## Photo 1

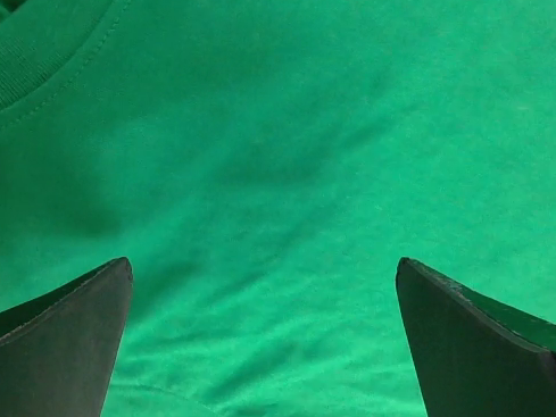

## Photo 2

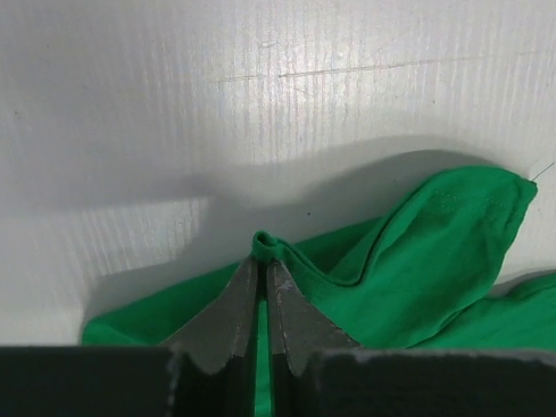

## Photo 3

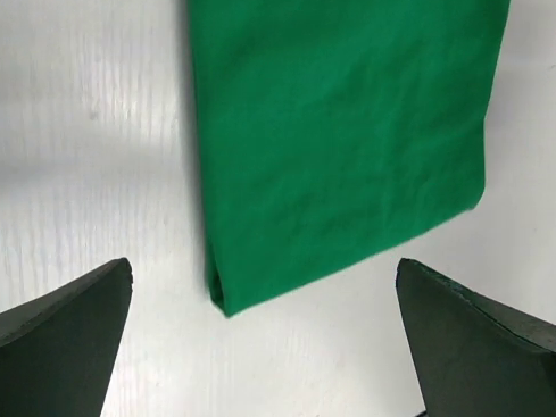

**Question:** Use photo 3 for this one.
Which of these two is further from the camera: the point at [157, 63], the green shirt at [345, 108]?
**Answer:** the green shirt at [345, 108]

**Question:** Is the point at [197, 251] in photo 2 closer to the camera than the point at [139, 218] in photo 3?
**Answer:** yes

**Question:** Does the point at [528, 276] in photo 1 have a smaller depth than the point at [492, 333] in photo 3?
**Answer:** no

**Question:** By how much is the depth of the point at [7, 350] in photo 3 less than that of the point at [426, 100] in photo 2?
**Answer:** 9.8 centimeters

